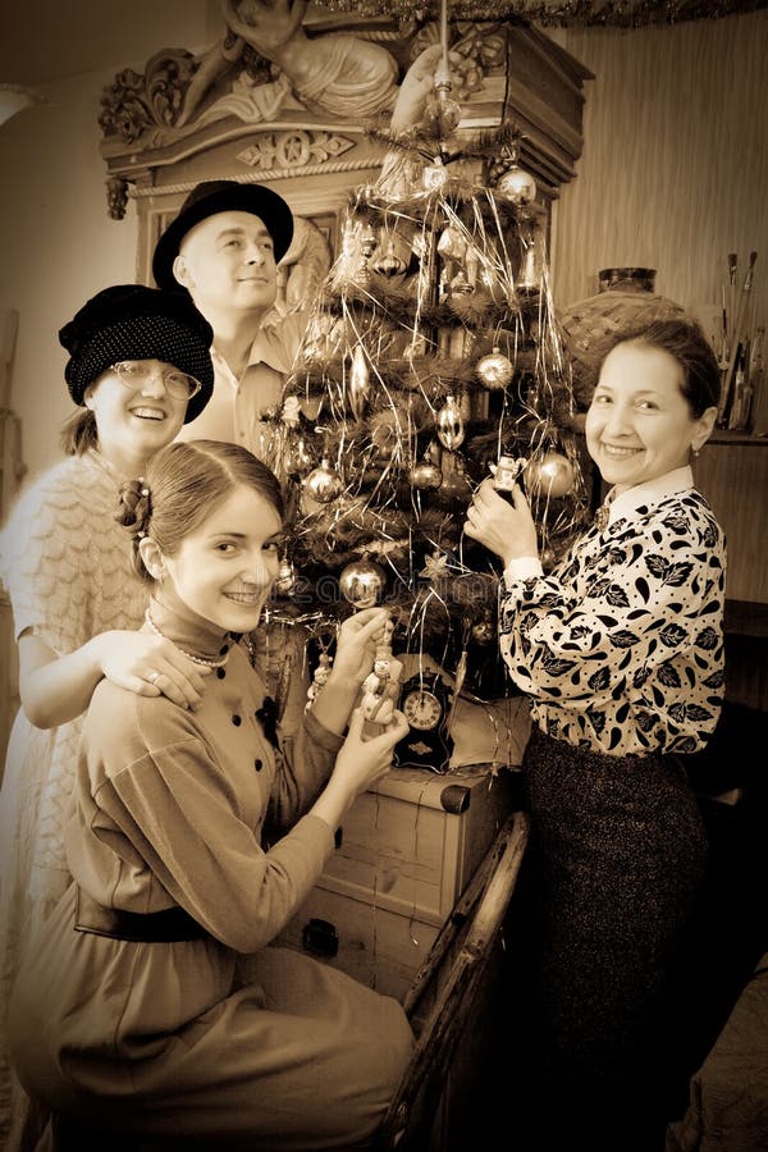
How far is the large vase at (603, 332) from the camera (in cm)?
147.1
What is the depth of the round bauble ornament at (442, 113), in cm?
127.2
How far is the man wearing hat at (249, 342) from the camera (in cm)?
126.5
